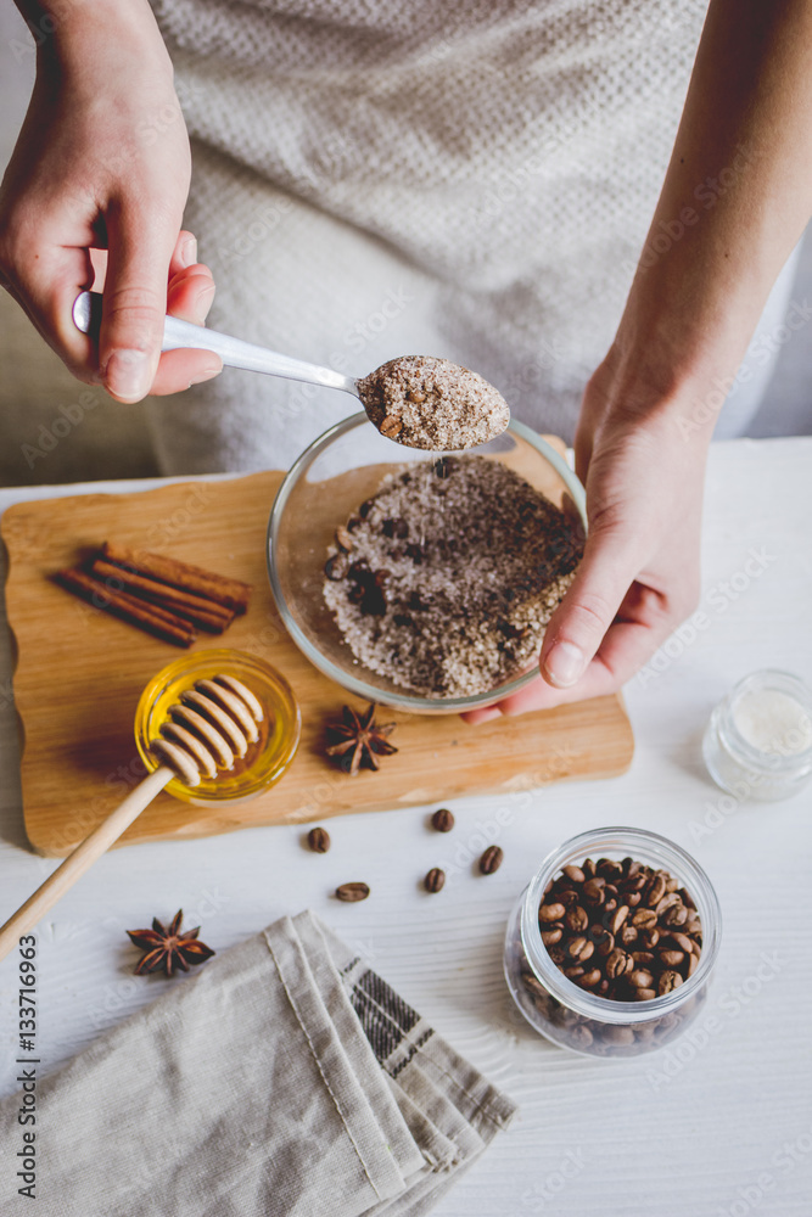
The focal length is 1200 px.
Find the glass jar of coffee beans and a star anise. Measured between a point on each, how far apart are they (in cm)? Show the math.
Glass jar of coffee beans: at (614, 942), depth: about 50.8 cm
Star anise: at (168, 947), depth: about 53.5 cm
Gap in the image plane: about 19.5 cm
Depth gap = 53.5 - 50.8 = 2.7 cm
Straight-line distance = sqrt(gap in the image plane^2 + depth gap^2) = sqrt(19.5^2 + 2.7^2) = 19.7 cm
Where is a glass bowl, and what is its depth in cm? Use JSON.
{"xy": [331, 506], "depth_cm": 62.3}
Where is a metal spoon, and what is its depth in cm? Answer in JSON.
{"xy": [384, 394], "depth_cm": 53.4}
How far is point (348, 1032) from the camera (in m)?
0.514
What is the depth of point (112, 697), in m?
0.590
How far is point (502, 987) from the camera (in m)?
0.545
